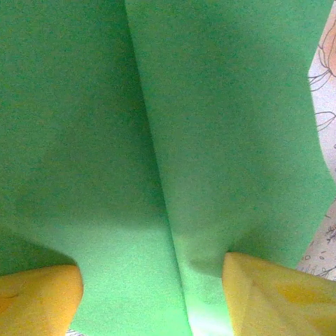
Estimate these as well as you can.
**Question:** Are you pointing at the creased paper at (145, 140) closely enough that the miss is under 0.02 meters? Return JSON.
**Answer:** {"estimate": false}

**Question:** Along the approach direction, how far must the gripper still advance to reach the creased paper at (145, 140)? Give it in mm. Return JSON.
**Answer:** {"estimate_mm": 6}

